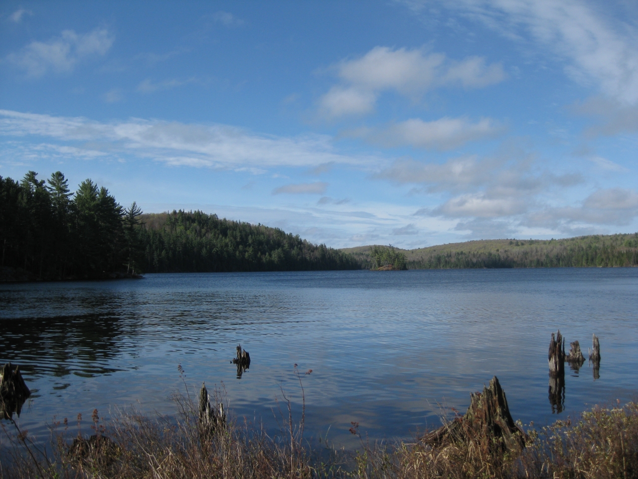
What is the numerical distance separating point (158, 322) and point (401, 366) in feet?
72.6

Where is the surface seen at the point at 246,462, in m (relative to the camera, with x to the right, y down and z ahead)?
(-1.15, 3.55, 7.55)

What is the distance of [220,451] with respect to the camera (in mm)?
7484

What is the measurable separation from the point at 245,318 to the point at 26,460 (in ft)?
101

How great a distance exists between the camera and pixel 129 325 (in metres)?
33.3

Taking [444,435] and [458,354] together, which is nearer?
[444,435]

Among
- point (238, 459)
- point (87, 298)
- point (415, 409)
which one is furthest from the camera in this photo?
point (87, 298)

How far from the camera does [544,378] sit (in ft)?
56.5

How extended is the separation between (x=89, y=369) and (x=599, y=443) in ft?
59.2

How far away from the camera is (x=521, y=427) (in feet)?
30.2

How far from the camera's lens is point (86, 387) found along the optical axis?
1630cm

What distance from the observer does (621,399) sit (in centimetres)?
1462

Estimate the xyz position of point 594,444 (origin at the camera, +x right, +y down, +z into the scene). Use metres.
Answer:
(4.62, 3.43, 7.95)

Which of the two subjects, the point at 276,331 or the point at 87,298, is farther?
the point at 87,298

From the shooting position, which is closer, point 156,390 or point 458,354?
point 156,390

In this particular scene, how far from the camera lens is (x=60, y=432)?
11.6 meters

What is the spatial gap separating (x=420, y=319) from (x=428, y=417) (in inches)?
971

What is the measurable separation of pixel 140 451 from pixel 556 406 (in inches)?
462

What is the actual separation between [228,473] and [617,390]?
1444cm

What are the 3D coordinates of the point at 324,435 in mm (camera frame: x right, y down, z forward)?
(130, 4858, 11773)

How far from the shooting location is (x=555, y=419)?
42.1 feet

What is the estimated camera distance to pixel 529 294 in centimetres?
6425

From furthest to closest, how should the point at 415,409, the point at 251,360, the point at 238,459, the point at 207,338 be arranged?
the point at 207,338
the point at 251,360
the point at 415,409
the point at 238,459
